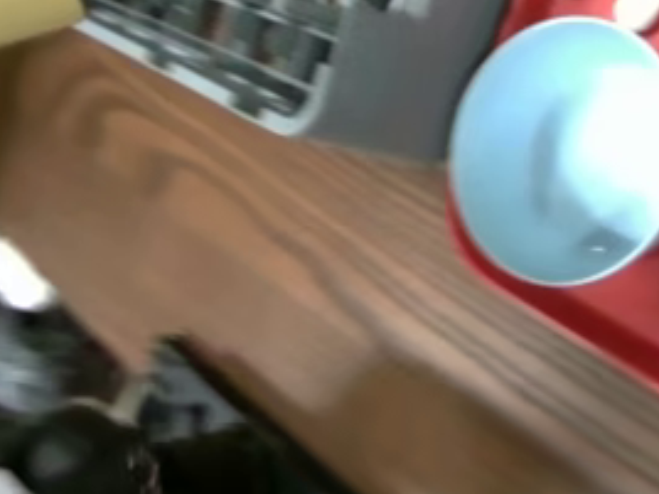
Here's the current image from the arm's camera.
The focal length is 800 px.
distant one of the spot at pixel <554, 244>, the spot at pixel <33, 153> = spot at pixel <33, 153>
distant one of the spot at pixel <35, 47>, the spot at pixel <271, 340> = spot at pixel <35, 47>
distant one of the spot at pixel <247, 244>, the spot at pixel <116, 119> = spot at pixel <116, 119>
the spot at pixel <129, 43> depth estimate (cm) = 51.8
